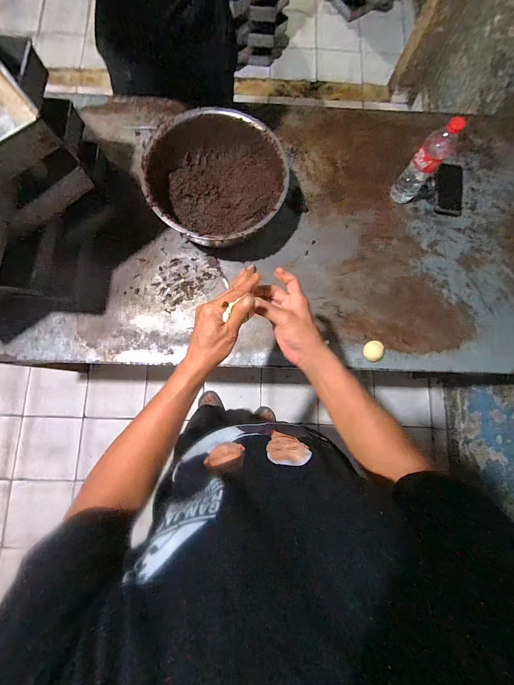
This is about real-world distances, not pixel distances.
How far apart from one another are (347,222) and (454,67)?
145.6 cm

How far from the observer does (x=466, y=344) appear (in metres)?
0.730

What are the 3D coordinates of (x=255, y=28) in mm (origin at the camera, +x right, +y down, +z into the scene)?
(-9, -1857, 1640)

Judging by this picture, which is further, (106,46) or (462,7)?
(462,7)

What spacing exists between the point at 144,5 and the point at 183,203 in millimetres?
492

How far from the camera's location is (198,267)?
75.2 centimetres

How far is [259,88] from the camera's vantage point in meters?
1.761

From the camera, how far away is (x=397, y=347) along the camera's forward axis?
2.433 ft

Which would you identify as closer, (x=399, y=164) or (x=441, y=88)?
(x=399, y=164)

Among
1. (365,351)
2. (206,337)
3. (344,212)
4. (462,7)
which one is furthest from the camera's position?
(462,7)

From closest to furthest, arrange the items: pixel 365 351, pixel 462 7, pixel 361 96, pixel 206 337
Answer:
pixel 206 337, pixel 365 351, pixel 462 7, pixel 361 96

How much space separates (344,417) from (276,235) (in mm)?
565

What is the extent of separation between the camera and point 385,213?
810 millimetres

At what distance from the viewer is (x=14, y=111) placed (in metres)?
0.483

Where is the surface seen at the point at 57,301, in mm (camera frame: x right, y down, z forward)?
(-488, -98, 664)

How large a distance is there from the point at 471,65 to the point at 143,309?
6.278 feet

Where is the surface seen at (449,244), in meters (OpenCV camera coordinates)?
(0.553, -0.282, 0.795)

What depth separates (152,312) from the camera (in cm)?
72.1

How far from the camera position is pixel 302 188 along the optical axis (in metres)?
0.808

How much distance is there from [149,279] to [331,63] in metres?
2.075

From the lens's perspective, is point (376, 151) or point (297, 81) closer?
point (376, 151)

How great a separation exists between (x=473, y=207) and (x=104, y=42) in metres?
1.147

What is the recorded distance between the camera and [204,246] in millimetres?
757
